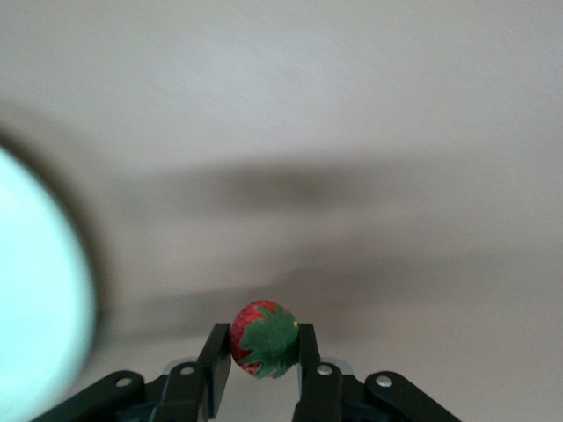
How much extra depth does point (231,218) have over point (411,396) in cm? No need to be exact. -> About 10 cm
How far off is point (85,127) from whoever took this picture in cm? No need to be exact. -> About 19 cm
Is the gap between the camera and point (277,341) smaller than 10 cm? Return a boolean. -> False
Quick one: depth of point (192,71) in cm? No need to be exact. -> About 18 cm
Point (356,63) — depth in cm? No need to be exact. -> About 18 cm
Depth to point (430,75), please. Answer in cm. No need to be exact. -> About 19 cm
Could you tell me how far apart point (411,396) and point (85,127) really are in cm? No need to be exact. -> About 20 cm
